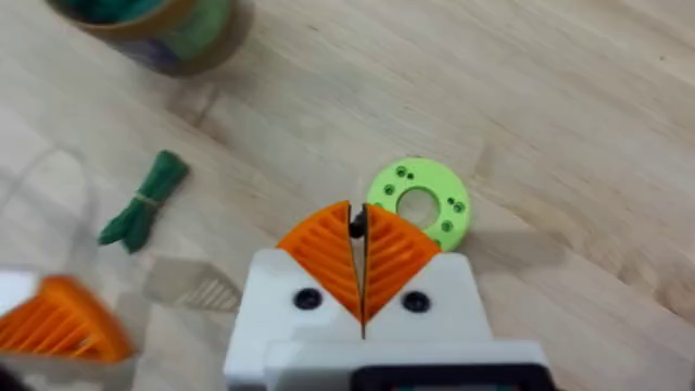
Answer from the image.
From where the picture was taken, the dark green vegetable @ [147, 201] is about 14 inches away.
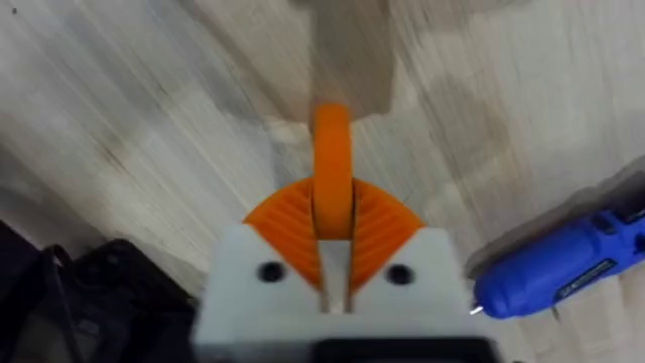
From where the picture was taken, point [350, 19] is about 8 inches away.
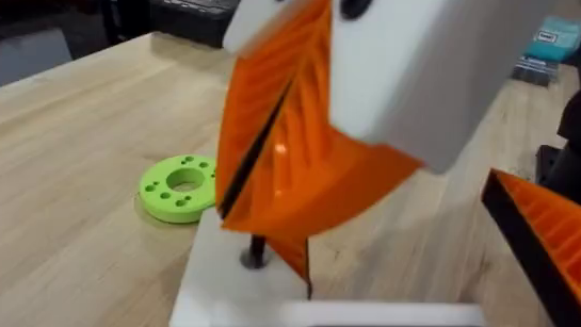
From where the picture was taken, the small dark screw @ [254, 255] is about 5 inches away.
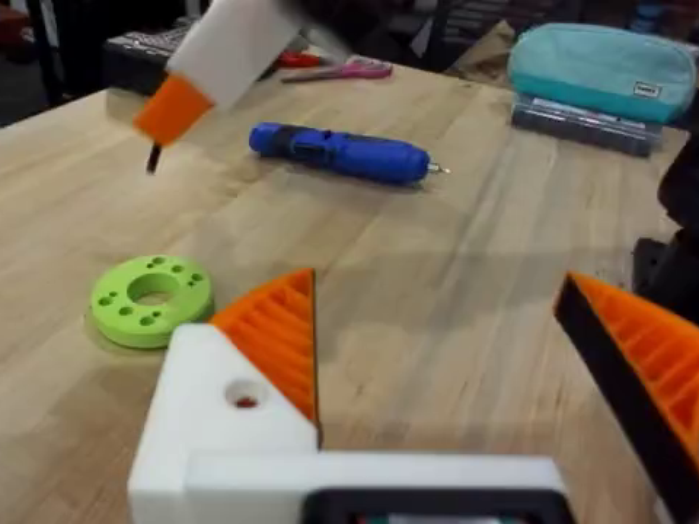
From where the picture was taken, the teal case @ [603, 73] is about 30 inches away.
